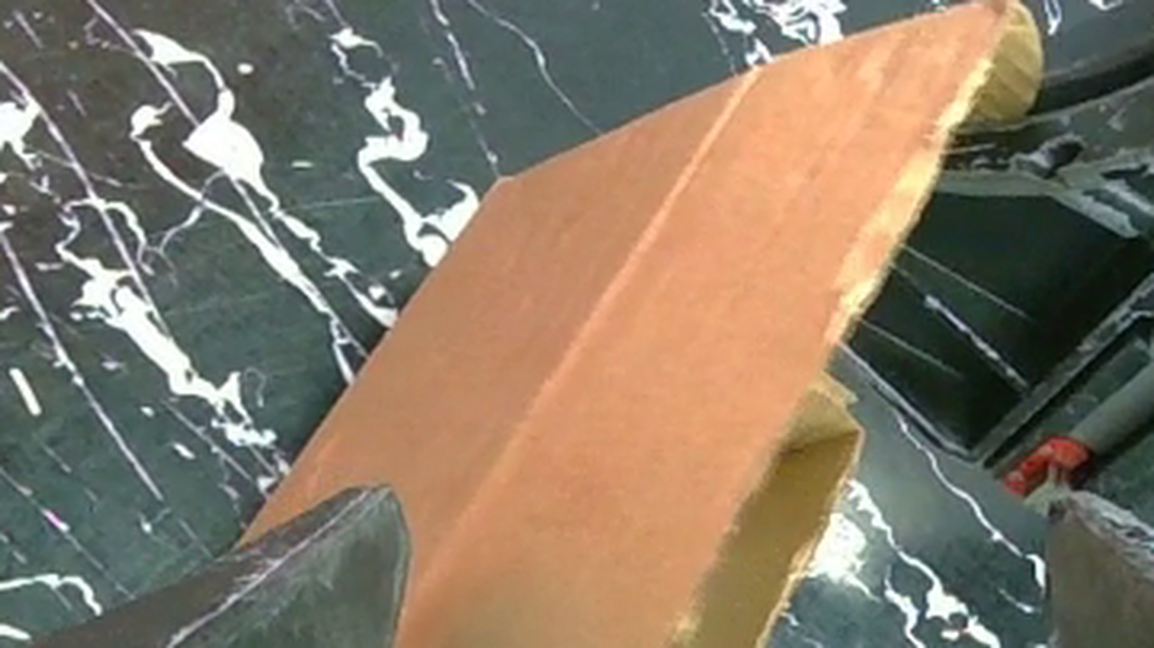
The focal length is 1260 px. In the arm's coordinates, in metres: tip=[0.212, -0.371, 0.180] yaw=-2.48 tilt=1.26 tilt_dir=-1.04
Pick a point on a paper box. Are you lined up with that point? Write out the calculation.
Paper box: at (604, 418)
Spot straight below the gripper: (716, 520)
Error right in the image ~ -0.010 m
Error up in the image ~ 0.017 m
Image right, in the arm's axes = (cos(yaw), sin(yaw)) = (cos(-2.48), sin(-2.48)) = (-0.789, -0.614)
Image up, in the arm's axes = (-sin(yaw), cos(yaw)) = (0.614, -0.789)
Move = error right * image right + error up * image up = -0.010 * (-0.789, -0.614) + 0.017 * (0.614, -0.789) = (0.018, -0.007) m
Goal = tip + move = (0.212, -0.371) + (0.018, -0.007) = (0.230, -0.378) m
Distance to move = sqrt(0.018**2 + (-0.007)**2) = 0.019 m
Lined up (within 0.02 m)? 0.019 < 0.02, so yes
